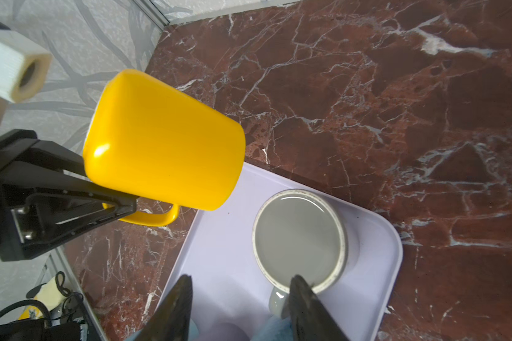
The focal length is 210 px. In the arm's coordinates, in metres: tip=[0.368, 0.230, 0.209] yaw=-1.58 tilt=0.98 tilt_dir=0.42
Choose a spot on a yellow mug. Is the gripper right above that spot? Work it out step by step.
Yellow mug: pixel (164, 149)
Spot straight below the gripper: (321, 266)
Gap right in the image ≈ -0.045 m
Gap up in the image ≈ 0.070 m
Image right, in the arm's axes = (cos(yaw), sin(yaw)) = (cos(-1.58), sin(-1.58)) = (-0.009, -1.000)
Image up, in the arm's axes = (-sin(yaw), cos(yaw)) = (1.000, -0.009)
Move = gap right × image right + gap up × image up = -0.045 × (-0.009, -1.000) + 0.070 × (1.000, -0.009) = (0.070, 0.044) m
Target = tip + move = (0.368, 0.230) + (0.070, 0.044) = (0.438, 0.274) m
Distance to move = √(0.070² + 0.044²) = 0.083 m
Lined up (within 0.02 m)? 0.083 ≥ 0.02, so no
